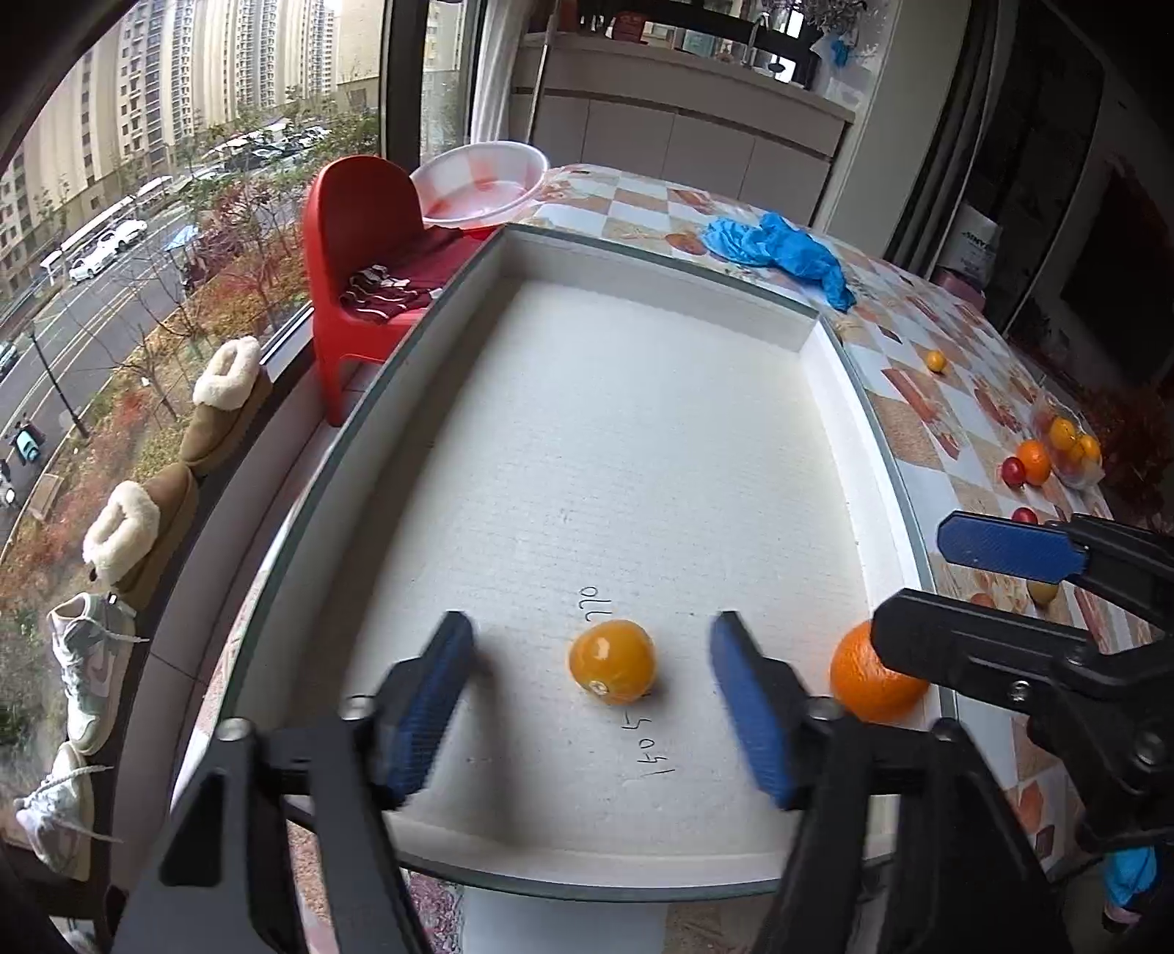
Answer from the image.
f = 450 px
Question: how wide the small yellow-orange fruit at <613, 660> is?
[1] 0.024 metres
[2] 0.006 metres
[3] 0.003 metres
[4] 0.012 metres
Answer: 1

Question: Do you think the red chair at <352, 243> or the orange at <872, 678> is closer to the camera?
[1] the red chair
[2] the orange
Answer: 2

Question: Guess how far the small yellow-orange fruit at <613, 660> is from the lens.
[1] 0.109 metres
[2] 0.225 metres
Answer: 1

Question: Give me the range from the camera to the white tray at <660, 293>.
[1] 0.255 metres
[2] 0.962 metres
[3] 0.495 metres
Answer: 1

